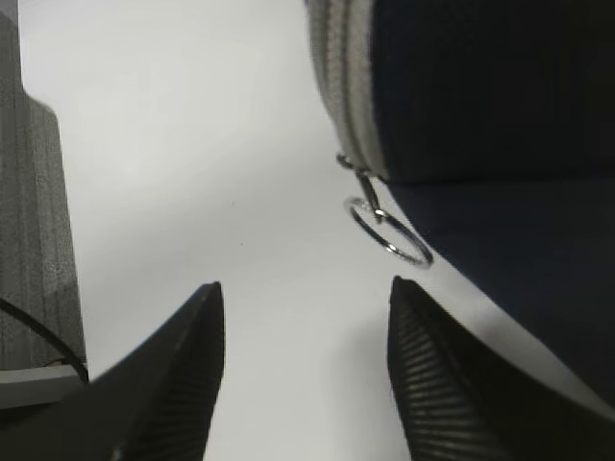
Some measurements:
nearest pick (the point at (264,122), the point at (359,419)): The point at (359,419)
distance from camera to the point at (553,411): 6.6 cm
est. distance the point at (553,411) to the point at (264,122): 21.8 cm
distance camera to the point at (227,362): 20.2 cm
the point at (263,234) depth value: 22.7 cm
camera-nearest of the point at (78,165) and the point at (114,351): The point at (114,351)
